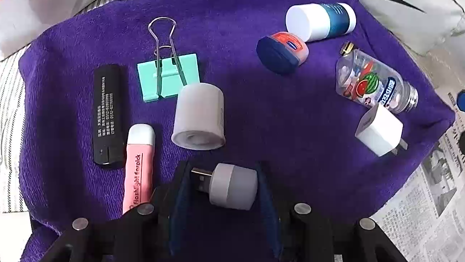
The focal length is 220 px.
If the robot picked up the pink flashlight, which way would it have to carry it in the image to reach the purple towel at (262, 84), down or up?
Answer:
up
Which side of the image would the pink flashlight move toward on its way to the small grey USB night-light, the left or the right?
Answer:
right
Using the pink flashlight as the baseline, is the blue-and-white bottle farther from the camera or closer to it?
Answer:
farther
